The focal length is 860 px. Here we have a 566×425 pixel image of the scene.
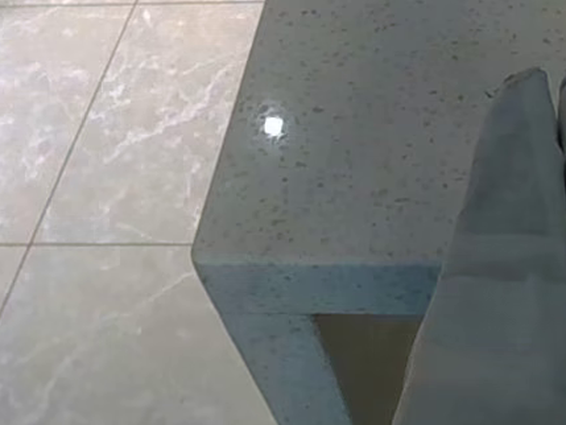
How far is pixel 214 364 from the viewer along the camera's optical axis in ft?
4.275

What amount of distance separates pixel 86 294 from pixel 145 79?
18.84 inches

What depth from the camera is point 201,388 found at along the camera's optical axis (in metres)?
1.284

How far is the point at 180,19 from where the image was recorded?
5.964ft

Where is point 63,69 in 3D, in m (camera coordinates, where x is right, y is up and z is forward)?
(-0.410, 0.280, 1.775)

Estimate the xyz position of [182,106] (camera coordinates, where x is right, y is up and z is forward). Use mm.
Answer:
(-177, 197, 1650)

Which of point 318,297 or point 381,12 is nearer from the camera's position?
point 318,297

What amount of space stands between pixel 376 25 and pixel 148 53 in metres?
1.395

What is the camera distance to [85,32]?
183.8 centimetres

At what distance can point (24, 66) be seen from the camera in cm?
180.1

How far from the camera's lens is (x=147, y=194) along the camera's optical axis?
1529 millimetres

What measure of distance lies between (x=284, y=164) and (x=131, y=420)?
38.13 inches

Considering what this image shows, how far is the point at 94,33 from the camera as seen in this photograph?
1.833 metres

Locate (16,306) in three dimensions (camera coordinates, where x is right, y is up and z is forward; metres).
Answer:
(-0.390, -0.139, 1.436)

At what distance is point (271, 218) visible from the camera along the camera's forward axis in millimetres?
364

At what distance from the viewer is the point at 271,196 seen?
1.217ft

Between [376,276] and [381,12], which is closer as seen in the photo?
[376,276]

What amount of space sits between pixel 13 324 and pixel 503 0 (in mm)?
1150

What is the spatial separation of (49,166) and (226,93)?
1.070 ft

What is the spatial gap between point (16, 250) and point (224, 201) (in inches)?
47.25
